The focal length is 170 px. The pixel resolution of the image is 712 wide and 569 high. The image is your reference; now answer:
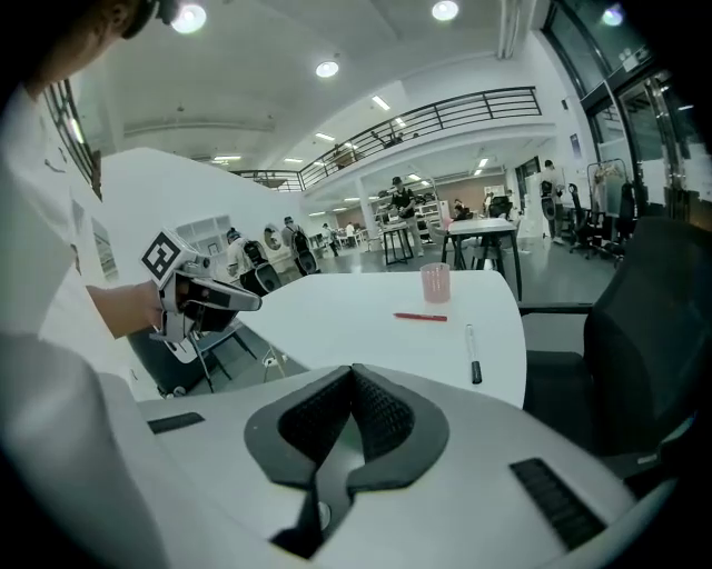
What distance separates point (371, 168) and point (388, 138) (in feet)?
3.62

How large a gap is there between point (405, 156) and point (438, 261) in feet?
9.97

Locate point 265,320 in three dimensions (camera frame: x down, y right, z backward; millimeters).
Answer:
(170, -377, -665)

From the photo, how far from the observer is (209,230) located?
2.31 meters

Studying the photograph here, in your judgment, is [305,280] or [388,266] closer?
[305,280]

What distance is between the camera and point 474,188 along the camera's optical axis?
4.14 metres

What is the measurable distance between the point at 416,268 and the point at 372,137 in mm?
4131

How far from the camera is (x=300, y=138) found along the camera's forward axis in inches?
172.80

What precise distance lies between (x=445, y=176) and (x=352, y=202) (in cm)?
327.0

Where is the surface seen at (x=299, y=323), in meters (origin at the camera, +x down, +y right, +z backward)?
(0.152, -0.189, -0.571)

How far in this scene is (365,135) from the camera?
165.63 inches

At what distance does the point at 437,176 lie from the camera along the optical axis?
474.7 cm

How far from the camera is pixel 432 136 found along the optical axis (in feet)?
10.14

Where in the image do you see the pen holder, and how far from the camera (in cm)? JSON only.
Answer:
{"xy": [435, 282], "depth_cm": 45.8}

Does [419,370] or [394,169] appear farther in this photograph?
[394,169]

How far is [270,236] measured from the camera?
342.2 centimetres

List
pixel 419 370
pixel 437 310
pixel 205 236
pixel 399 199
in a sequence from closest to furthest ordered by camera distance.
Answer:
pixel 419 370 < pixel 437 310 < pixel 205 236 < pixel 399 199

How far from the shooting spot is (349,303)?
623 mm
